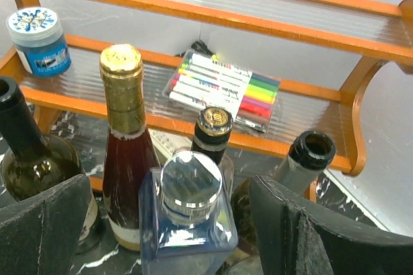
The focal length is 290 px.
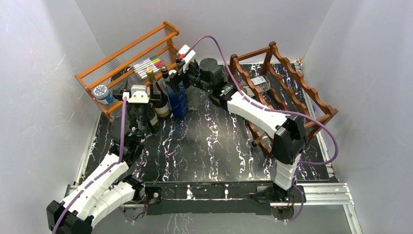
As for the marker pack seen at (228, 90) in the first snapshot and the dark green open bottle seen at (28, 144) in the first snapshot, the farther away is the marker pack.
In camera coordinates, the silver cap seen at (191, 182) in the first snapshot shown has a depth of 15.3 cm.
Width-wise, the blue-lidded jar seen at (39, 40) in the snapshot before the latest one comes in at 6.2 cm.
